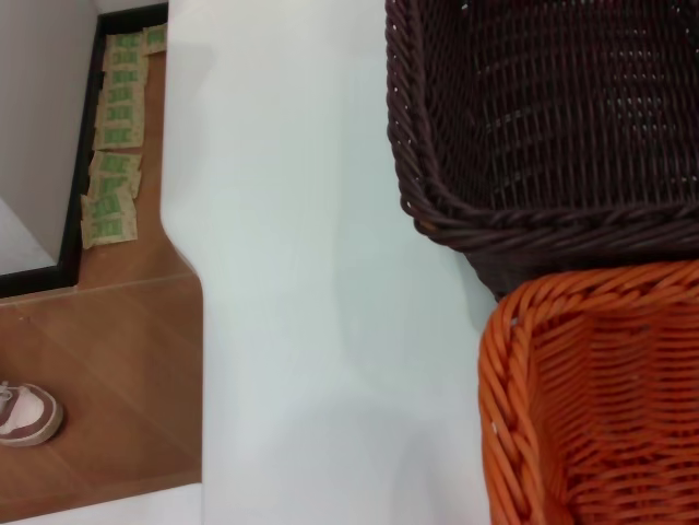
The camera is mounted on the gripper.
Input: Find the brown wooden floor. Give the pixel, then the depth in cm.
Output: (104,371), 120.5 cm
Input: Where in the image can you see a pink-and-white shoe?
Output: (25,415)
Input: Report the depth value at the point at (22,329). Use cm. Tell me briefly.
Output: The distance between the lens and the point at (22,329) is 127.0 cm.
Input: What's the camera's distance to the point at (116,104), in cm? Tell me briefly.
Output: The camera is separated from the point at (116,104) by 159.4 cm.
